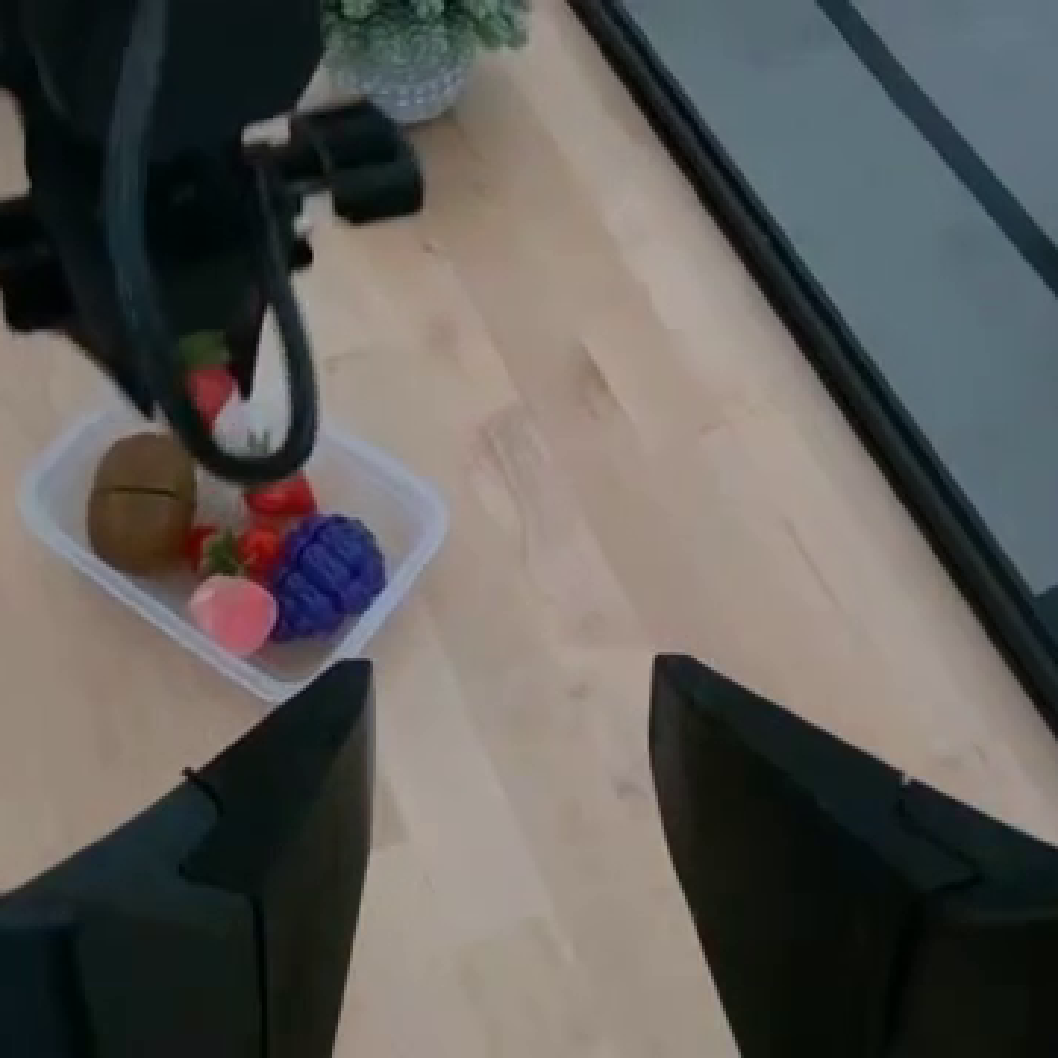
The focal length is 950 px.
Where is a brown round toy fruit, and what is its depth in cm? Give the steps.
Pixel: (142, 498)
Endpoints: (142, 433), (142, 571)
Size in the image = 571 - 433 = 138 px
Actual size ≈ 6.4 cm
Distance = focal length · actual size / size in the image = 950 · 6.4 / 138 = 44.1 cm
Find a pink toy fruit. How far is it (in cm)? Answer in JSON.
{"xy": [233, 606], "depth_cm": 40.8}
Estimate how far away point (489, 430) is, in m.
0.50
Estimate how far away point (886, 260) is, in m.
1.67
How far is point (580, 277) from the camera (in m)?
0.55
